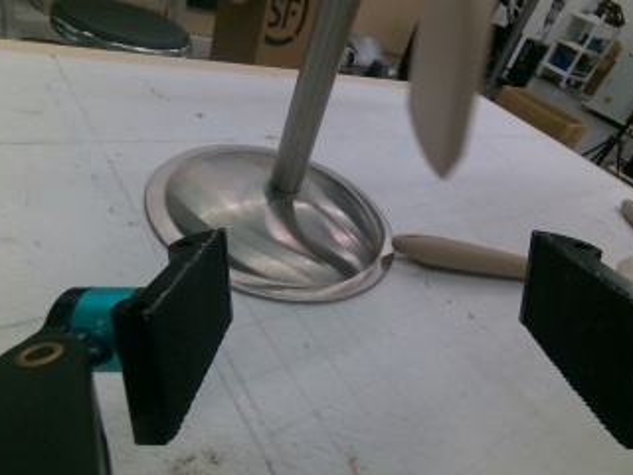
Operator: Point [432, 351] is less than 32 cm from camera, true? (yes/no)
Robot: Yes
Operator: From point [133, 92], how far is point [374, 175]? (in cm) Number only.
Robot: 19.5
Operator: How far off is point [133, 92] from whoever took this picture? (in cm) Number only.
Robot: 33.1
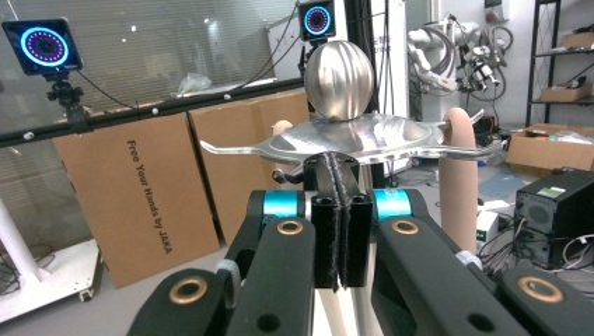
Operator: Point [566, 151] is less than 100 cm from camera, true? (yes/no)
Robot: No
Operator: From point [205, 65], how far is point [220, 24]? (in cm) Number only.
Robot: 34.7
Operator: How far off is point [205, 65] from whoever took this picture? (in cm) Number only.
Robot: 242.8
